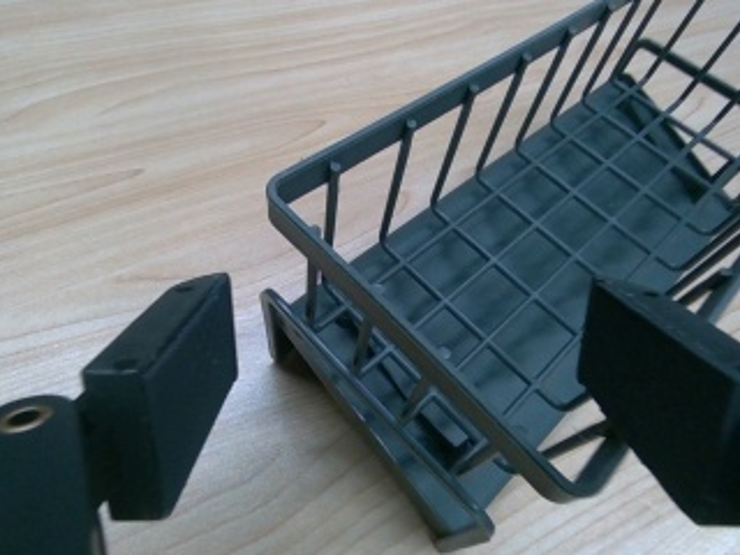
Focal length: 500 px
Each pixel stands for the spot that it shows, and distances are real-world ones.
Straight-line distance, the spot at (641,119) to the spot at (620,139): 1 inch.
The camera is separated from the spot at (412,243) by 9 inches.
Between the spot at (264,500) and the spot at (641,119), the more distant from the lens is the spot at (641,119).
Of the spot at (620,139) and the spot at (364,195), the shallower in depth is the spot at (364,195).
From where the picture was taken, the spot at (505,475) is about 7 inches away.
The spot at (648,216) is at a depth of 10 inches.
